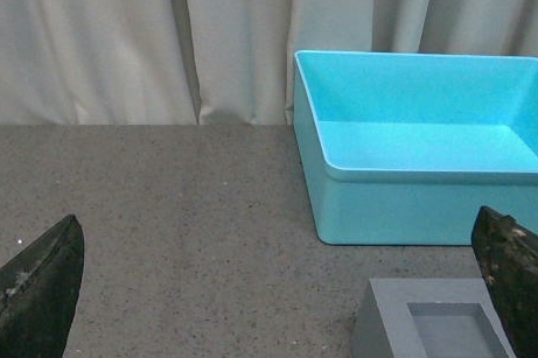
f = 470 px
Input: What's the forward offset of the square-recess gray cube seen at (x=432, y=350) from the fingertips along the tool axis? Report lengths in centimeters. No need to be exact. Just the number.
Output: 11
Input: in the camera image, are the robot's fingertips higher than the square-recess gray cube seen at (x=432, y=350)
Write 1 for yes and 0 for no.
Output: 1
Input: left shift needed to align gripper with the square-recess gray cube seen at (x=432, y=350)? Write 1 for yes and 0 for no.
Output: 0
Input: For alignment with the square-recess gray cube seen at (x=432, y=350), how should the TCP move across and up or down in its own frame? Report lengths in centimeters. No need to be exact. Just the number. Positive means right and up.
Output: (12, -19)
